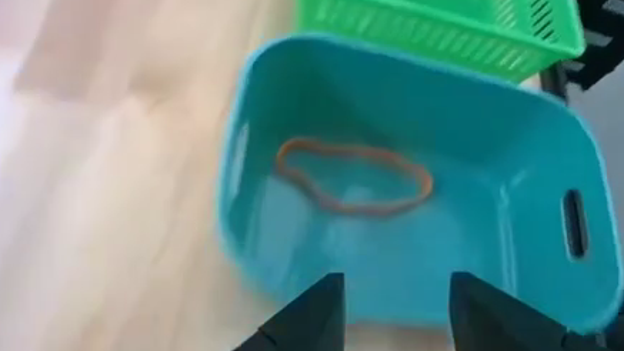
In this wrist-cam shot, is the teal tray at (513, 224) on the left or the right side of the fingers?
right
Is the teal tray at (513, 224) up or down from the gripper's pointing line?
down
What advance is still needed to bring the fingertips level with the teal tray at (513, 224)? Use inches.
4.6 inches
